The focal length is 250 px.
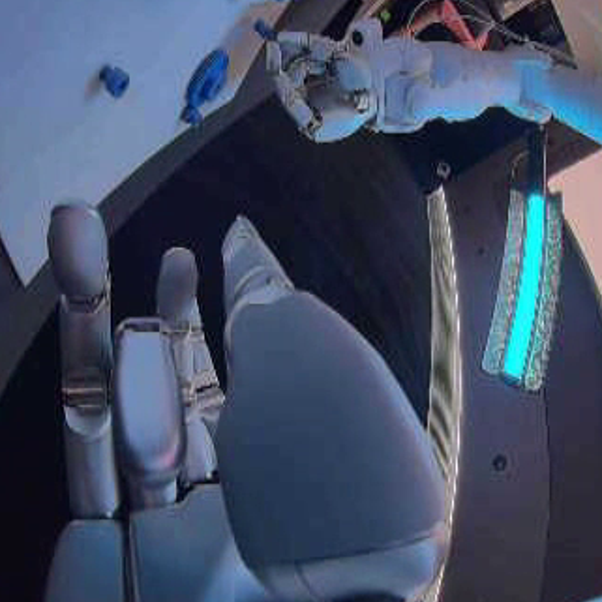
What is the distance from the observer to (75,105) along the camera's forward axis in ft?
0.317

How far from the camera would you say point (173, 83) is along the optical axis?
193 millimetres

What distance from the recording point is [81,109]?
0.103 meters

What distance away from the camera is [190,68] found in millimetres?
199

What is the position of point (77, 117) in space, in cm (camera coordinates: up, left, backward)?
(10.0, 13.5, -10.4)

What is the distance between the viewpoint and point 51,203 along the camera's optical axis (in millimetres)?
123

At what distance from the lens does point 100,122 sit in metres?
0.130

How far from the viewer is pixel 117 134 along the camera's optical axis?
0.162 meters

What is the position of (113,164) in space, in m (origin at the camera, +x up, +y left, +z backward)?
(0.111, 0.173, -0.186)

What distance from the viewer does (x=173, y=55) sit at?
15.9cm

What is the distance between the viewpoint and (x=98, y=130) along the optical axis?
134 millimetres

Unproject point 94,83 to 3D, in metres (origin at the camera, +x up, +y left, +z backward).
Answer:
(0.114, 0.120, -0.101)
